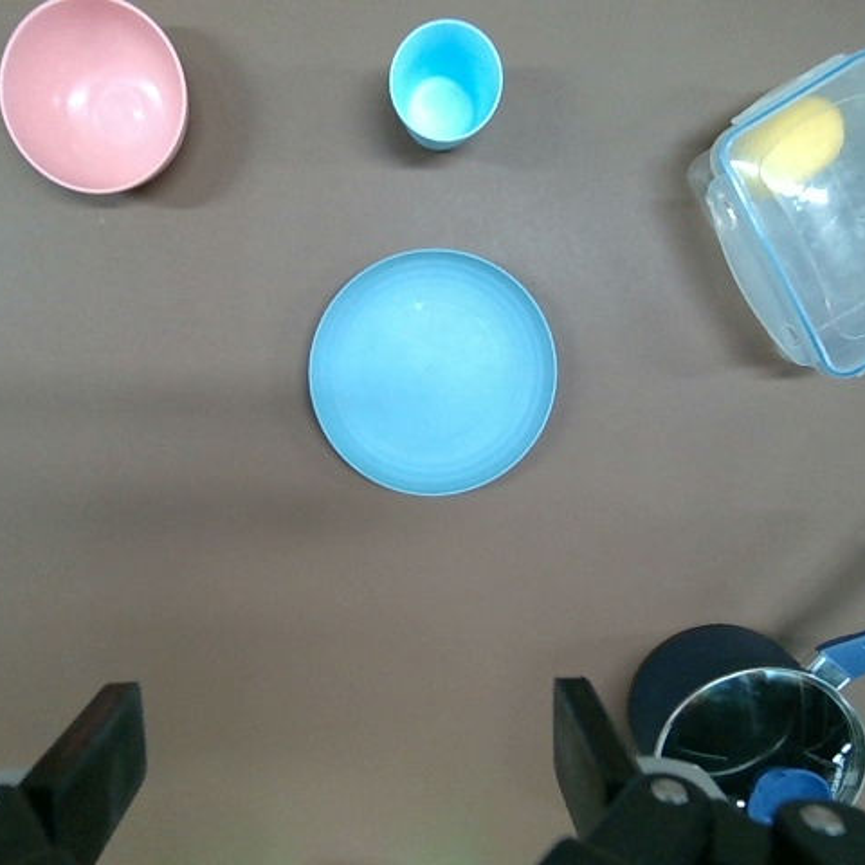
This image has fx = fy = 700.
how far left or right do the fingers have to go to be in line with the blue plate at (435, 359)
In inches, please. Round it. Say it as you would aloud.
right by two inches
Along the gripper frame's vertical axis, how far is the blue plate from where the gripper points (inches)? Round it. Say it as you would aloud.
up by three inches
